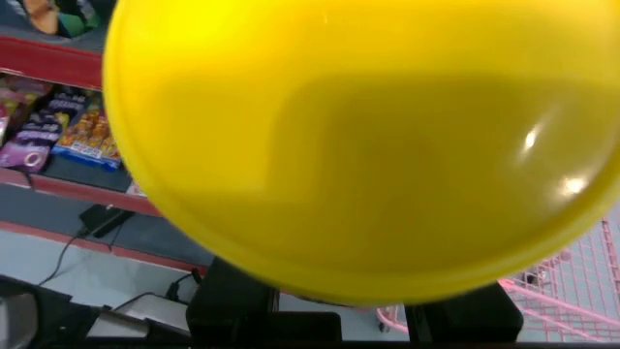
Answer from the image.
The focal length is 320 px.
1. Checking: how far is the surface at (74, 218) from my camera right now? Measure in mm. No need to be exact.
Roughly 1065 millimetres
2. Checking: how far is the surface at (127, 262) from my camera right now? Measure in mm. No need to be exact.
Roughly 1108 millimetres
3. Checking: how far is the surface at (30, 268) from my camera right now? Measure in mm. No need to be exact.
Roughly 1111 millimetres
4. Checking: how far is the surface at (121, 290) from my camera right now? Measure in mm. No need to be exact.
Roughly 1077 millimetres
5. Checking: how far is the surface at (99, 208) from my camera right now? Measure in mm. No need to be exact.
Roughly 1058 millimetres
6. Checking: how far is the surface at (111, 189) from my camera right now? Measure in mm. No need to be exact.
Roughly 705 millimetres
7. dist the surface at (175, 251) to the surface at (127, 262)? Measure in mm. No need to be exact.
Roughly 205 millimetres
8. The surface at (175, 251): less than 3000 millimetres from camera?
Yes
